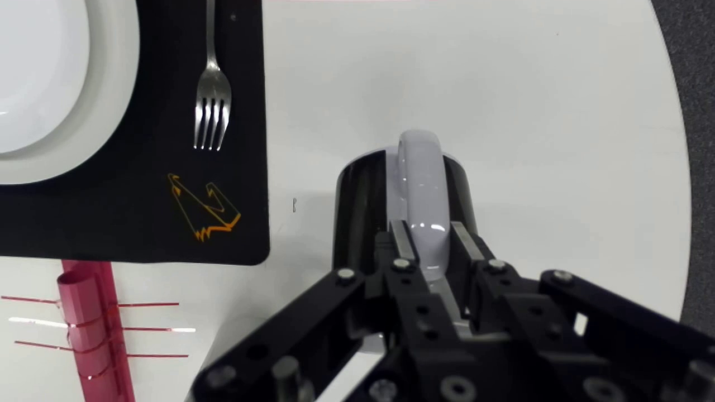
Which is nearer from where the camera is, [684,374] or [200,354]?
[684,374]

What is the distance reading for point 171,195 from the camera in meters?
0.35

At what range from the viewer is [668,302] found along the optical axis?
1.315 feet

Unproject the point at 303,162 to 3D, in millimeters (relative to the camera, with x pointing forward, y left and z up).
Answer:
(350, 47, 34)

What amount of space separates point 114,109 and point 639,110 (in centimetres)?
41.2

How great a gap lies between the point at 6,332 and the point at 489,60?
1.713 feet

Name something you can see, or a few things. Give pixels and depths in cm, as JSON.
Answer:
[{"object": "fork", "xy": [212, 90], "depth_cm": 32.0}]

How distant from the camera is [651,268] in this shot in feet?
1.27

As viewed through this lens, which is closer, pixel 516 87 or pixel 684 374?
pixel 684 374

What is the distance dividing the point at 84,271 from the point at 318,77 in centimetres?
27.8

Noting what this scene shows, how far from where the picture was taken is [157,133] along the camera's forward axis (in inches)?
13.16

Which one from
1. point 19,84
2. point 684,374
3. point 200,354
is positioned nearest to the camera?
point 684,374

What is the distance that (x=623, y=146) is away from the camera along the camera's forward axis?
34.6 centimetres

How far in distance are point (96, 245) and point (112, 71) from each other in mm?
166

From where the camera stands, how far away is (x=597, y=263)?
1.275ft

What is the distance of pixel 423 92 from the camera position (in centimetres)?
32.9

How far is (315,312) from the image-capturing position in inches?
4.10

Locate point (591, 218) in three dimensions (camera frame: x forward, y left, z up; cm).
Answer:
(37.1, -21.3, -1.5)
